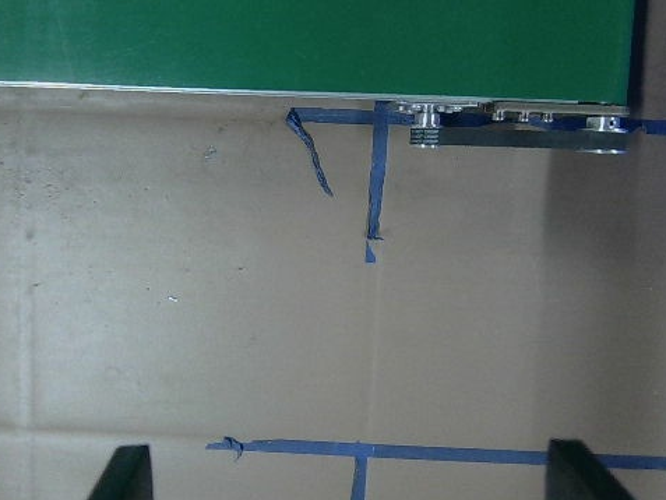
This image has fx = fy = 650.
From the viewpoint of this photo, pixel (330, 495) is 19.1 inches away.
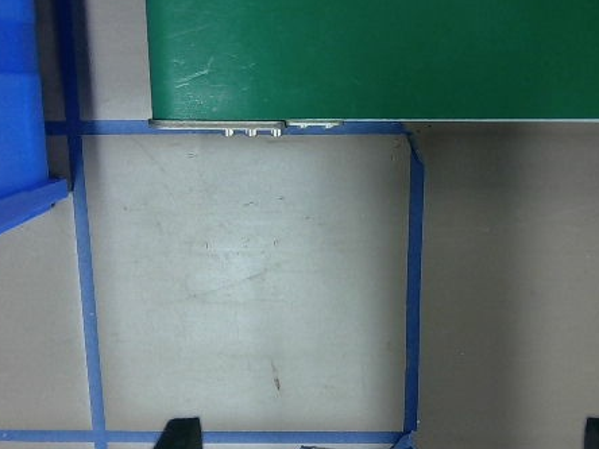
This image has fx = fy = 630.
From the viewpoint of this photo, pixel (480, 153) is 16.9 inches away.
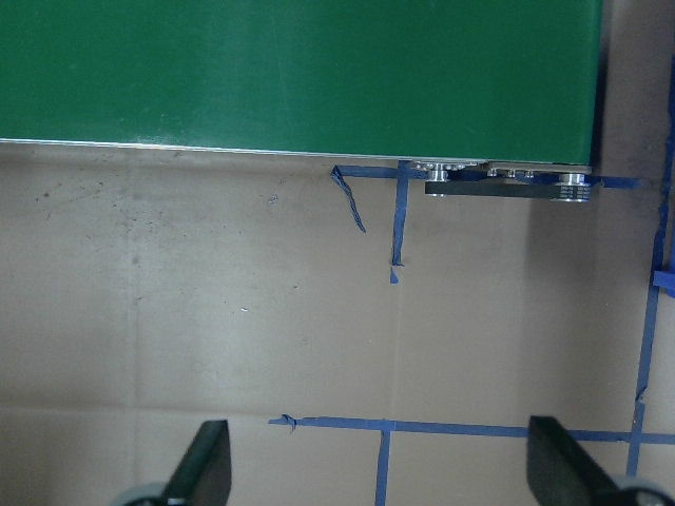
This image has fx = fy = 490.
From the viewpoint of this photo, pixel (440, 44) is 14.5 inches away.
